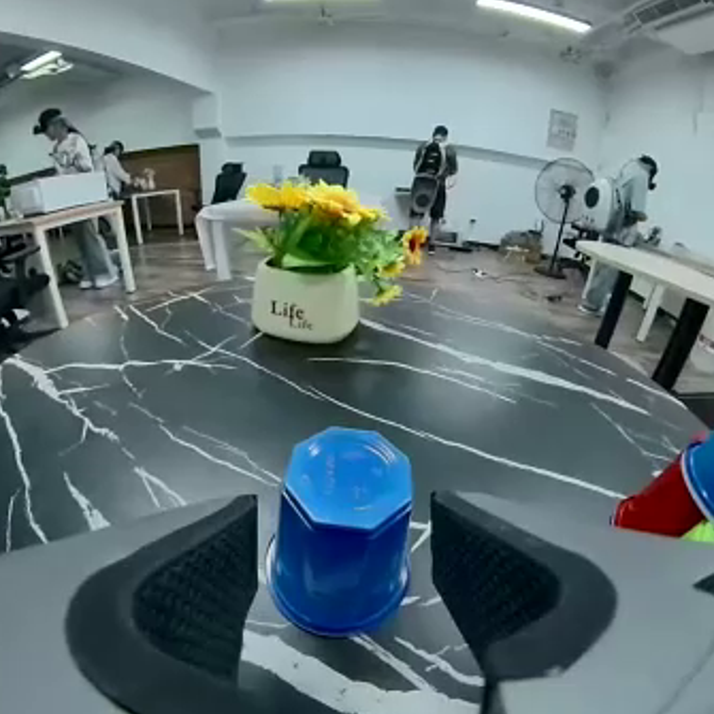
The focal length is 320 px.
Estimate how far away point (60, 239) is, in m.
2.617
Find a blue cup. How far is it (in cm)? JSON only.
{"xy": [339, 548], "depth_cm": 9.1}
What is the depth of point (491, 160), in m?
4.008
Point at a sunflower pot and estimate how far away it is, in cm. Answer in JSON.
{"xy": [293, 305], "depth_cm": 34.0}
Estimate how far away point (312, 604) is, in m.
0.098
